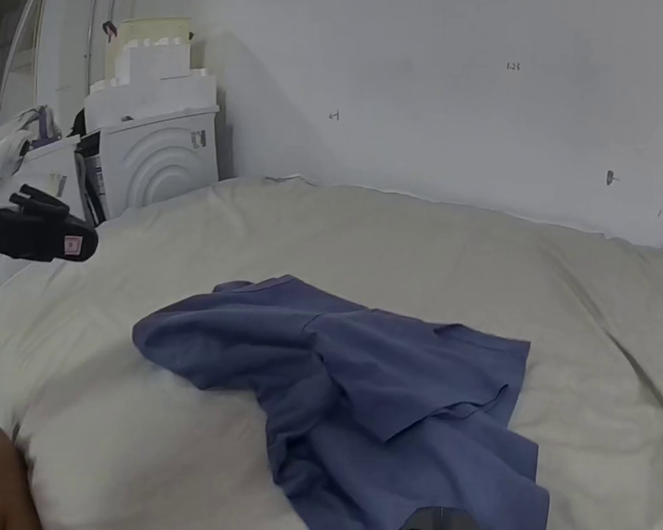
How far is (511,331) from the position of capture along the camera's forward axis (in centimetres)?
40.6

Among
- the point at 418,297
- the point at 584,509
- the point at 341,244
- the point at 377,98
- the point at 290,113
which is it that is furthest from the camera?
the point at 290,113

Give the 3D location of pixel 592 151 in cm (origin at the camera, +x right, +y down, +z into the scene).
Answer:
(69.9, -37.3, 83.7)

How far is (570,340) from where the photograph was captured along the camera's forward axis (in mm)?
373

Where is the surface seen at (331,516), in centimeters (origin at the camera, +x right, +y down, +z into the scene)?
(-1.1, 17.5, 21.9)

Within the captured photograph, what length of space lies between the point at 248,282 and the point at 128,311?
209 millimetres

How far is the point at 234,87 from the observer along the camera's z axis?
1.654 metres

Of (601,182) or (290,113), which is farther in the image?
(290,113)

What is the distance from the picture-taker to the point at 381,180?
1.310 meters

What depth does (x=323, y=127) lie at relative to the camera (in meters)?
1.408

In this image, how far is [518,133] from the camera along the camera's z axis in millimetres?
964

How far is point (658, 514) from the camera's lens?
0.484ft

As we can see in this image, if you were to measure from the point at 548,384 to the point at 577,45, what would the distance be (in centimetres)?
100.2

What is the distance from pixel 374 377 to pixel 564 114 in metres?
0.984

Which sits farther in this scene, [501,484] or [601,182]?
[601,182]

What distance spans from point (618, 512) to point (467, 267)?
0.458 metres

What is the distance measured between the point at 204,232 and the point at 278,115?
0.865 metres

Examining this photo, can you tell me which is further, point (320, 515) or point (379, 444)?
point (379, 444)

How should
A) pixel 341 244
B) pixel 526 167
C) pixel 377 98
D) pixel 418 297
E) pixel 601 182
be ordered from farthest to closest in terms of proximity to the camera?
1. pixel 377 98
2. pixel 526 167
3. pixel 601 182
4. pixel 341 244
5. pixel 418 297

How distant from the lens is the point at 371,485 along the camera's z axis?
0.762ft

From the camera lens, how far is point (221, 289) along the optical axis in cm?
54.3

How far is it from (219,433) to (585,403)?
14.26 inches

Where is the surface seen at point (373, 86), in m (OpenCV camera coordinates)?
(0.106, -0.637, 1.224)
